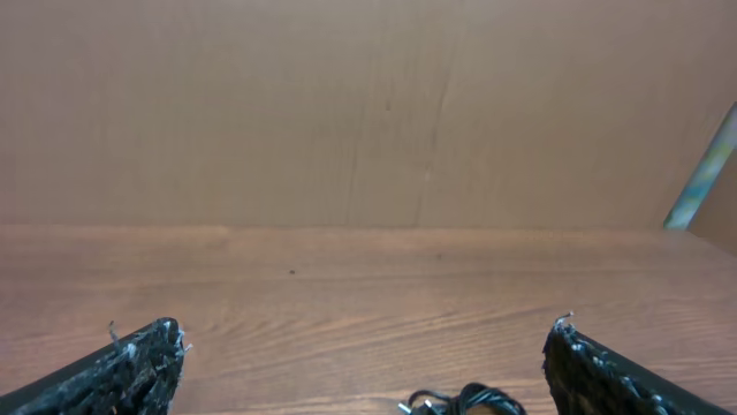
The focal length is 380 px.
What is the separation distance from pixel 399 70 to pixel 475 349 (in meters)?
0.453

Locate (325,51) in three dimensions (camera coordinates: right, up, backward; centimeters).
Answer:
(-7.1, 25.1, -59.8)

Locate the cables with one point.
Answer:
(468, 402)

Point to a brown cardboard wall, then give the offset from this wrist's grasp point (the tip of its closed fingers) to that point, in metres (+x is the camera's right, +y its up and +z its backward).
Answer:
(369, 104), offset (0.000, 0.214, -0.556)

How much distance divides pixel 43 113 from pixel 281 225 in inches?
15.60

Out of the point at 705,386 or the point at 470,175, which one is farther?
the point at 470,175

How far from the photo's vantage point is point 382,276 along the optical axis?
24.01 inches

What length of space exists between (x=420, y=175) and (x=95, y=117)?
0.551m

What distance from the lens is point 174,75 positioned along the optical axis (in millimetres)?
564

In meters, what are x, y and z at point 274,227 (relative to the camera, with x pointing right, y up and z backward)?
(-0.177, -0.036, -0.698)

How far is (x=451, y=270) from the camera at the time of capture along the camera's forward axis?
0.651 meters

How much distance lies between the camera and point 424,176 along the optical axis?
2.413 feet

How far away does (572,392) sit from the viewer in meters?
0.084

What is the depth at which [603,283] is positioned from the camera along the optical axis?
678 millimetres

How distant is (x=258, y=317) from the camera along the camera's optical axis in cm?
49.2

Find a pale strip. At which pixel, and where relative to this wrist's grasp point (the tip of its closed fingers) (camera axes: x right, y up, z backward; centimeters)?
(703,173), offset (78.8, 11.6, -77.9)

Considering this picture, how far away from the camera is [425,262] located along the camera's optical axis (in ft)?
2.171

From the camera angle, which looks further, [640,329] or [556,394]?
[640,329]

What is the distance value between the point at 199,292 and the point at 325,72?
38.8cm

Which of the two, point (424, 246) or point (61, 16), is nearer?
point (61, 16)
